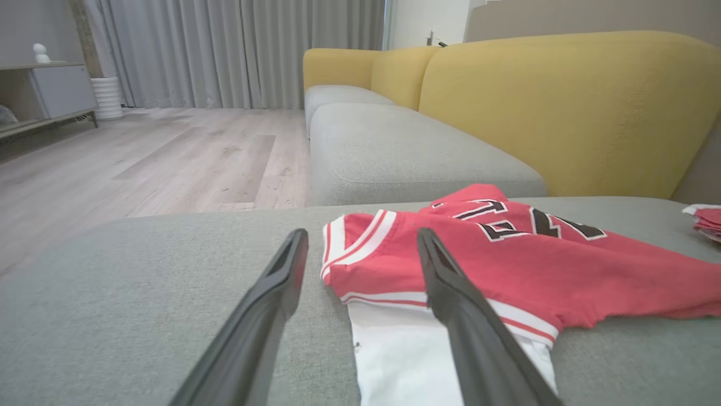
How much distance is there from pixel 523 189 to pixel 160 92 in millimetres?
3706

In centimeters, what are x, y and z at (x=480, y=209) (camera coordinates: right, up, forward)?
(11.3, 0.6, 26.2)

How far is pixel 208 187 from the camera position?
1.273m

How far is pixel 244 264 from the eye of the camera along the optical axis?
26.0 centimetres

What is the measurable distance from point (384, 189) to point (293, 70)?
3.126 meters

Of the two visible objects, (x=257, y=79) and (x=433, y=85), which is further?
(x=257, y=79)

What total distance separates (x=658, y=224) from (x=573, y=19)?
98.8 cm

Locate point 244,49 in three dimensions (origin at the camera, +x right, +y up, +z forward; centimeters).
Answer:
(-126.7, 180.9, 294.2)

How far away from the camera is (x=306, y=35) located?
9.828ft

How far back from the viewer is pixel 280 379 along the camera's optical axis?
166mm

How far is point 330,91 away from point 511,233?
2.060m

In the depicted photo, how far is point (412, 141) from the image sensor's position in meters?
0.752

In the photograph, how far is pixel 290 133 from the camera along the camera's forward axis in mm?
2253

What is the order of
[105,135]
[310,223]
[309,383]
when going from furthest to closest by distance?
[105,135], [310,223], [309,383]

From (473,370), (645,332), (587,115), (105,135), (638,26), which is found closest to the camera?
(473,370)

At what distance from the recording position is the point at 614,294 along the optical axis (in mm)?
210

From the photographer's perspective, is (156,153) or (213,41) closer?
(156,153)

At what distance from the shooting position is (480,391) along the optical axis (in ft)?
0.201

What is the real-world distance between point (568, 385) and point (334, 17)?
3637mm

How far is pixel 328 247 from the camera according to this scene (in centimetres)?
24.8

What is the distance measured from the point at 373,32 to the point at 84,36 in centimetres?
269.1

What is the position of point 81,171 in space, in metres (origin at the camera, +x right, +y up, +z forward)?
(-1.438, 0.228, 1.352)

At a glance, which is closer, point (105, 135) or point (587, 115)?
point (587, 115)
